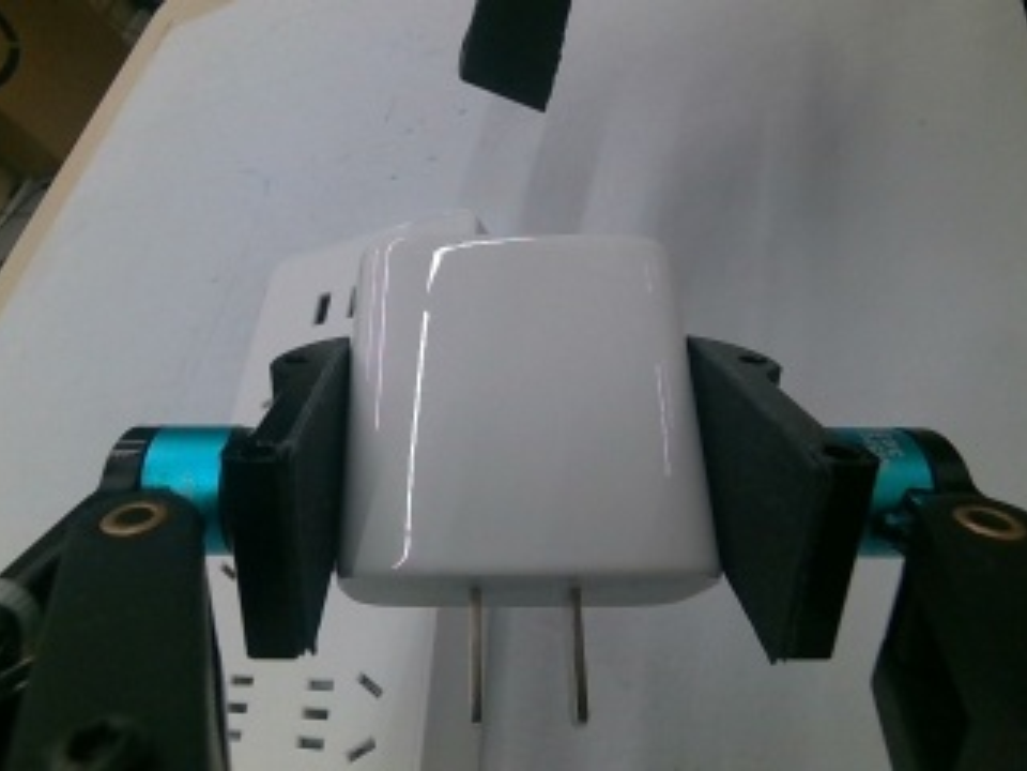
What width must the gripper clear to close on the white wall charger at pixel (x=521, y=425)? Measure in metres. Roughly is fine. 0.04 m
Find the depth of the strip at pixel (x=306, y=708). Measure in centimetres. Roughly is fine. 17 cm
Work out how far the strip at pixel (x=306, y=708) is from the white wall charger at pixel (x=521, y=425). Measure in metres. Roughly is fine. 0.12 m
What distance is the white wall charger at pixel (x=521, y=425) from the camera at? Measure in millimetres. 79 mm
